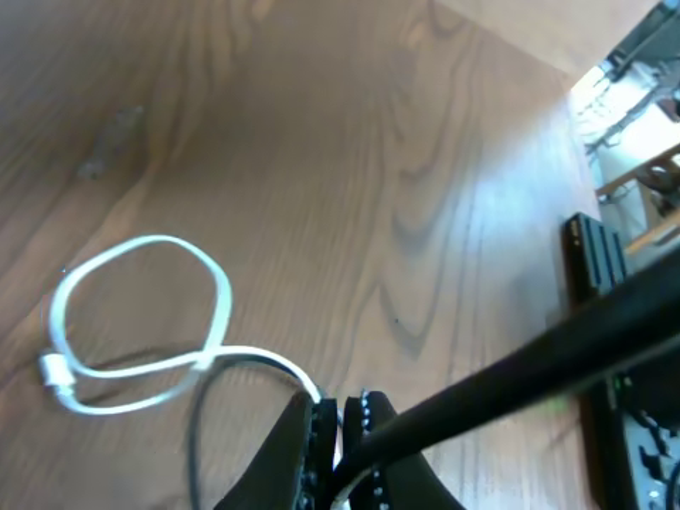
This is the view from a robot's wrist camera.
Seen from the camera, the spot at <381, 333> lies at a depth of 13.4 inches.
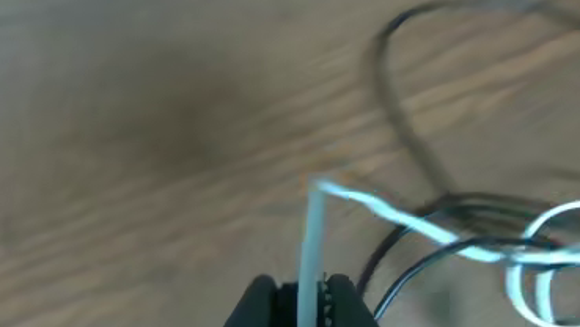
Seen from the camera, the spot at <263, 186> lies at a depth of 13.3 inches.
